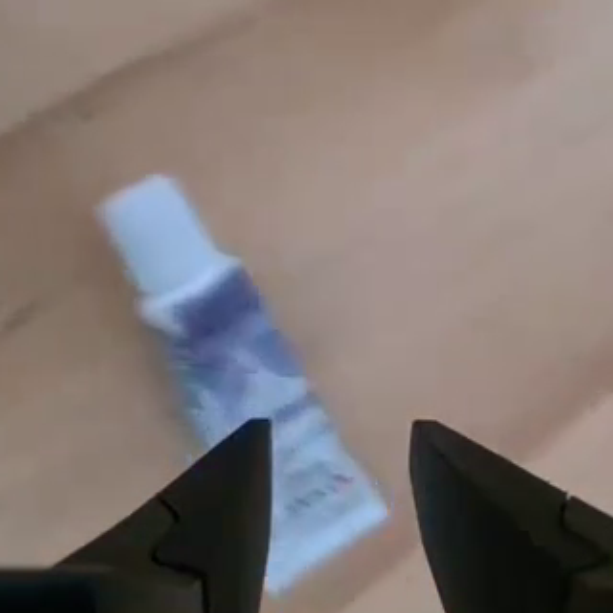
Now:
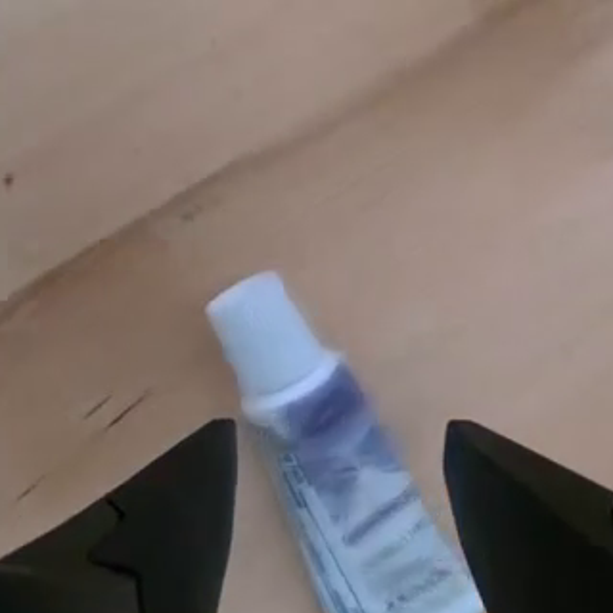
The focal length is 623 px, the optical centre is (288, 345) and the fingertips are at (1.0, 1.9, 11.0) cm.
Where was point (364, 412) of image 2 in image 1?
[258, 317]
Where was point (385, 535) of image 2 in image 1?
[284, 439]
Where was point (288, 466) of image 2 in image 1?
[181, 366]
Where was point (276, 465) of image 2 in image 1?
[169, 367]
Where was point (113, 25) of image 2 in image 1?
out of view
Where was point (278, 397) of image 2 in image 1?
[167, 297]
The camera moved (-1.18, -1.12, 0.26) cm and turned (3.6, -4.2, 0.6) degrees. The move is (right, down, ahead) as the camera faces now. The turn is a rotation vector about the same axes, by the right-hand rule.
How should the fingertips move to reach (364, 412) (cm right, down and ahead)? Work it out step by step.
Match in image 1: (258, 317)
Lens distortion: small
Corrected for the turn = (258, 317) rotated by (-3.6, 4.2, -0.6) degrees = (304, 356)
Parallax in x = 304 - 364 = -60 px
Pixels from centre = 304 - 288 = 16 px
Depth = (focal length * move right - pixels from centre * move ahead) / parallax = (623 * (-1.18) - 16 * 0.26) / (-60) = (-735.14 - 4.16) / (-60) = -739.3 / (-60) = 12.3 cm
Right of the camera = (x - centre x) * depth / focal length = (364 - 288) * 12.3 / 623 = 1.5 cm
Down from the camera = (y - centre y) * depth / focal length = (412 - 345) * 12.3 / 623 = 1.3 cm
From the fingertips = (right, down, depth) - fingertips = (1.5, 1.3, 12.3) - (1.0, 1.9, 11.0) = (0.5, -0.6, 1.3) cm
Is that point where the fingertips would close? maybe
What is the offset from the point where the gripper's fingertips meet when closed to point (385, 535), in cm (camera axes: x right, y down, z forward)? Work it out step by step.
Match in image 1: (284, 439)
Lens distortion: small
Corrected for the turn = (284, 439) rotated by (-3.6, 4.2, -0.6) degrees = (331, 480)
Parallax in y = 480 - 535 = -55 px
Pixels from centre = 480 - 345 = 135 px
Depth = (focal length * move down - pixels from centre * move ahead) / parallax = (623 * (-1.12) - 135 * 0.26) / (-55) = (-697.76 - 35.1) / (-55) = -732.86 / (-55) = 13.3 cm
Right of the camera = (x - centre x) * depth / focal length = (385 - 288) * 13.3 / 623 = 2.1 cm
Down from the camera = (y - centre y) * depth / focal length = (535 - 345) * 13.3 / 623 = 4.1 cm
From the fingertips = (right, down, depth) - fingertips = (2.1, 4.1, 13.3) - (1.0, 1.9, 11.0) = (1.1, 2.2, 2.3) cm
Is that point where the fingertips would close? no
